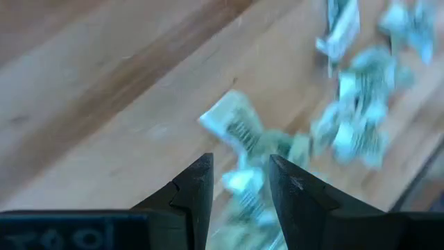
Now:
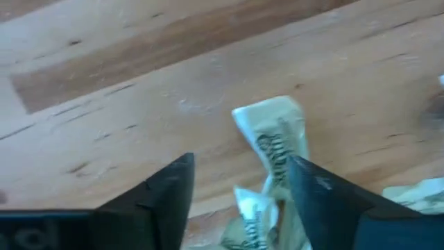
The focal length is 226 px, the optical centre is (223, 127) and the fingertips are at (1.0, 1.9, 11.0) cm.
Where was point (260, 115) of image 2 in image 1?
[221, 112]
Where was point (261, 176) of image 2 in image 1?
[235, 158]
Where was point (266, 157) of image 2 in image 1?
[238, 141]
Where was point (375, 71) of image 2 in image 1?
[279, 50]
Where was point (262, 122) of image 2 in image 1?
[225, 117]
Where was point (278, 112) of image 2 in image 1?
[232, 104]
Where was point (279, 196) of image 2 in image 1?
[256, 164]
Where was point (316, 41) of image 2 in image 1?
[235, 42]
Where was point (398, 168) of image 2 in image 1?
[312, 107]
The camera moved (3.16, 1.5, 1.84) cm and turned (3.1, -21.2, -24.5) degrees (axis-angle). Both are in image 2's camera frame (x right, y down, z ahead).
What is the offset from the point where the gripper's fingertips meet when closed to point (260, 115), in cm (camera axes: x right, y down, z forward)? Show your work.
Match in image 1: (221, 112)
Lens distortion: small
Corrected for the turn = (221, 112) rotated by (-3.1, 21.2, 24.5) degrees = (310, 143)
Shift in x = 310 - 260 = 50 px
Pixels from centre = 310 - 223 = 87 px
Depth = (focal length · move right - pixels from centre · move ahead) / shift = (226 · 3.16 - 87 · 1.84) / 50 = (714.16 - 160.08) / 50 = 554.08 / 50 = 11.1 cm
Right of the camera = (x - centre x) · depth / focal length = (260 - 223) · 11.1 / 226 = 1.8 cm
Down from the camera = (y - centre y) · depth / focal length = (115 - 127) · 11.1 / 226 = -0.6 cm
From the fingertips = (right, down, depth) - fingertips = (1.8, -0.6, 11.1) - (1.0, 1.9, 11.0) = (0.8, -2.5, 0.1) cm
Between the fingers? no
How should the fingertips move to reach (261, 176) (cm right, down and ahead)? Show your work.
Match in image 1: (235, 158)
Lens distortion: small
Corrected for the turn = (235, 158) rotated by (-3.1, 21.2, 24.5) degrees = (304, 195)
Shift in x = 304 - 261 = 43 px
Pixels from centre = 304 - 223 = 81 px
Depth = (focal length · move right - pixels from centre · move ahead) / shift = (226 · 3.16 - 81 · 1.84) / 43 = (714.16 - 149.04) / 43 = 565.12 / 43 = 13.1 cm
Right of the camera = (x - centre x) · depth / focal length = (261 - 223) · 13.1 / 226 = 2.2 cm
Down from the camera = (y - centre y) · depth / focal length = (176 - 127) · 13.1 / 226 = 2.8 cm
From the fingertips = (right, down, depth) - fingertips = (2.2, 2.8, 13.1) - (1.0, 1.9, 11.0) = (1.2, 0.9, 2.1) cm
Between the fingers? no
